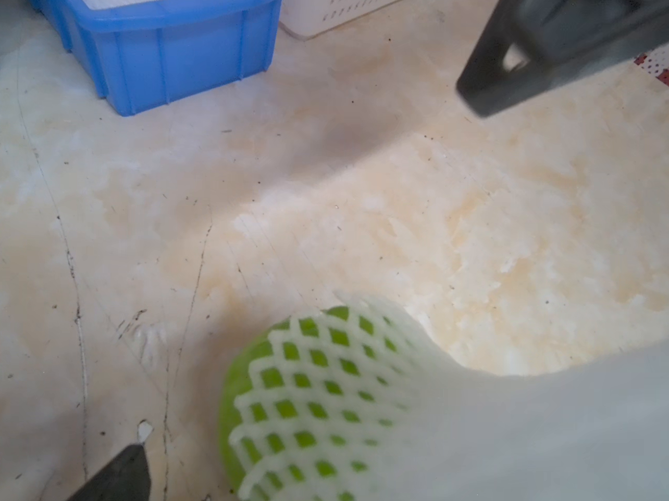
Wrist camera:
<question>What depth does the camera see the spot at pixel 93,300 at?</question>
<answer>By my estimate, the spot at pixel 93,300 is 0.150 m from the camera.</answer>
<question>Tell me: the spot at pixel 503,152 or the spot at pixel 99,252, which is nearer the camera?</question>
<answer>Weighing the spot at pixel 503,152 against the spot at pixel 99,252 for camera distance, the nearer is the spot at pixel 99,252.</answer>
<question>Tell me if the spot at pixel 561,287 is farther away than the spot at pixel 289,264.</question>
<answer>Yes</answer>
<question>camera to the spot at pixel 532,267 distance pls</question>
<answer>Relative to the camera, the spot at pixel 532,267 sits at a depth of 0.241 m.</answer>
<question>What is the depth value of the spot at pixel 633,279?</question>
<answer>The distance from the camera to the spot at pixel 633,279 is 0.263 m.</answer>
